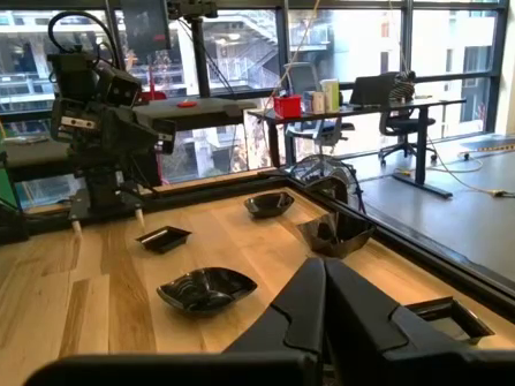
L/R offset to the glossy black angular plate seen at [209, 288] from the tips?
Left by 0.104 m.

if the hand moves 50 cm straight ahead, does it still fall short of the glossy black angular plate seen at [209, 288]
No.

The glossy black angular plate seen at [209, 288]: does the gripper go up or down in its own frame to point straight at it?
Down.

